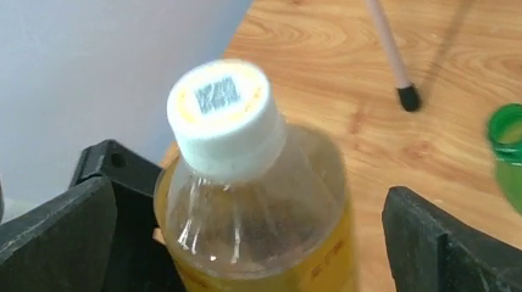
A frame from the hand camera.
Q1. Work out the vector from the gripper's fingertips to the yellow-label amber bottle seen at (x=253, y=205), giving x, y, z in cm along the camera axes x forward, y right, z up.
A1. 0.5, 0.2, -0.5

